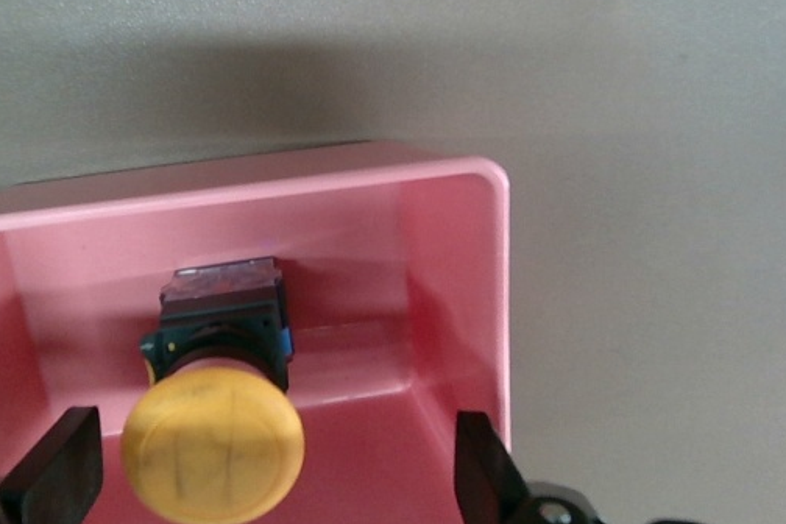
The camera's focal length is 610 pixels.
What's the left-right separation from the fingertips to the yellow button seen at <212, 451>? Left: 1.2 cm.
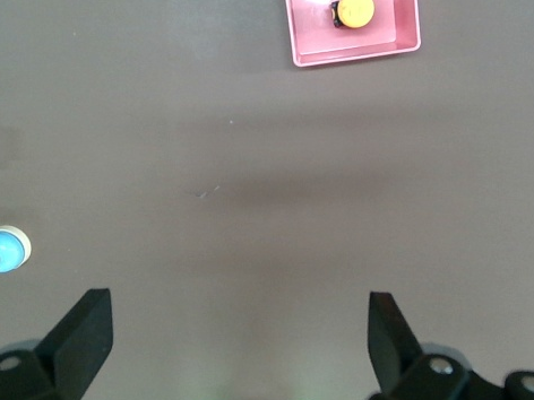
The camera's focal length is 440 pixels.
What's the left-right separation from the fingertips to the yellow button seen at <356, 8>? Right: 10.4 cm.
